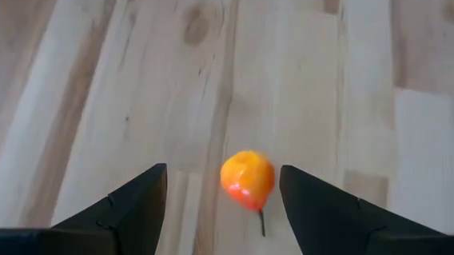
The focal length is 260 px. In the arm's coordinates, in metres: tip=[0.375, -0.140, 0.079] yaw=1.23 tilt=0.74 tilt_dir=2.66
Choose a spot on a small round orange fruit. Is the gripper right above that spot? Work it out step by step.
Small round orange fruit: pixel (247, 175)
Going straight down, the gripper lands at: (204, 200)
Error right in the image ≈ 0.020 m
Error up in the image ≈ 0.010 m
Image right, in the arm's axes = (cos(yaw), sin(yaw)) = (cos(1.23), sin(1.23)) = (0.334, 0.942)
Image up, in the arm's axes = (-sin(yaw), cos(yaw)) = (-0.942, 0.334)
Move = error right × image right + error up × image up = 0.020 × (0.334, 0.942) + 0.010 × (-0.942, 0.334) = (-0.003, 0.022) m
Target = tip + move = (0.375, -0.140) + (-0.003, 0.022) = (0.372, -0.118) m
Length of the move = √((-0.003)² + 0.022²) = 0.022 m
Lined up (within 0.02 m)? 0.022 ≥ 0.02, so no
